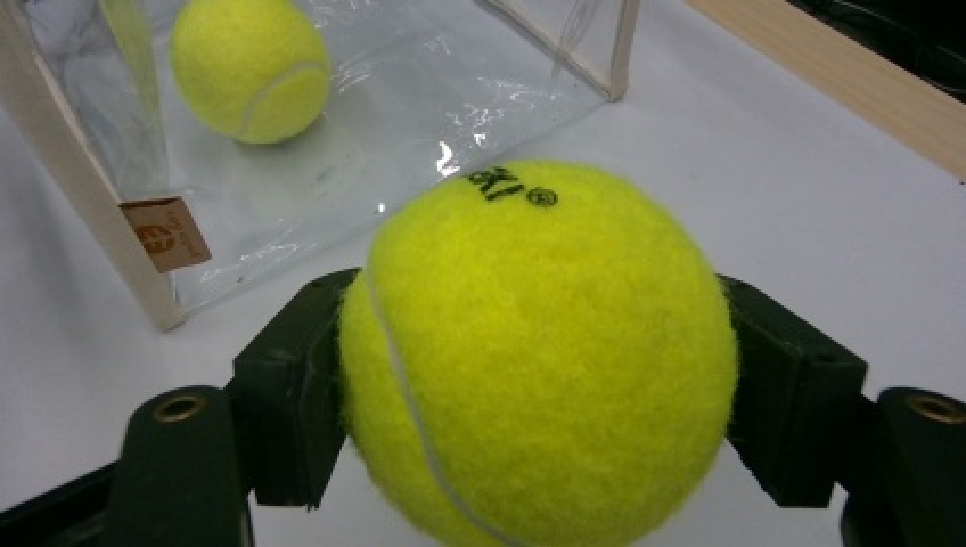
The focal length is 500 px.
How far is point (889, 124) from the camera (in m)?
0.293
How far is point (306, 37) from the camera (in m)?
0.211
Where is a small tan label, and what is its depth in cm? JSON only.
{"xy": [165, 235], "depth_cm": 16.7}
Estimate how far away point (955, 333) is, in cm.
20.2
